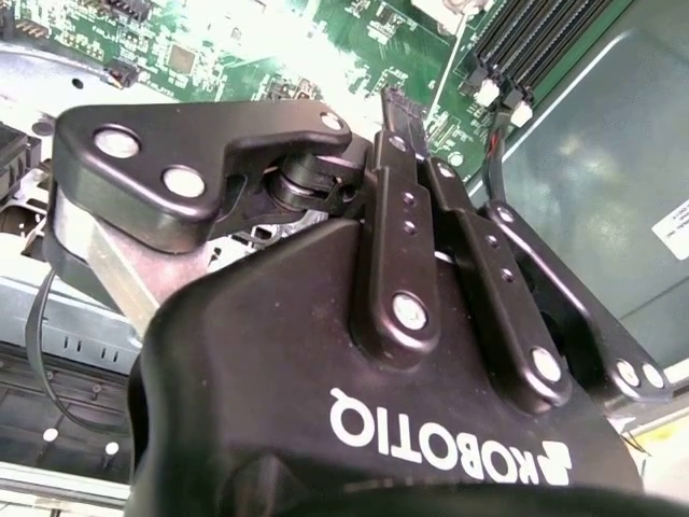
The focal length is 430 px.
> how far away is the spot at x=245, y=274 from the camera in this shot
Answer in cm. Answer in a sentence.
The spot at x=245, y=274 has a depth from the camera of 6.4 centimeters.
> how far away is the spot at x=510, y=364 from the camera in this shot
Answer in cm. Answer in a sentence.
The spot at x=510, y=364 has a depth from the camera of 6.7 centimeters.
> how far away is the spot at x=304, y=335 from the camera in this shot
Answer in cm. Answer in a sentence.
The spot at x=304, y=335 has a depth from the camera of 6.0 centimeters.
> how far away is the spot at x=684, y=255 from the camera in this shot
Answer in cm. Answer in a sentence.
The spot at x=684, y=255 has a depth from the camera of 12.5 centimeters.
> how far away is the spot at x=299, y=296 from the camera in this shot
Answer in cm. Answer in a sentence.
The spot at x=299, y=296 has a depth from the camera of 6.5 centimeters.
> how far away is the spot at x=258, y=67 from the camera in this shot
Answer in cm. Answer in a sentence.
The spot at x=258, y=67 has a depth from the camera of 20.3 centimeters.
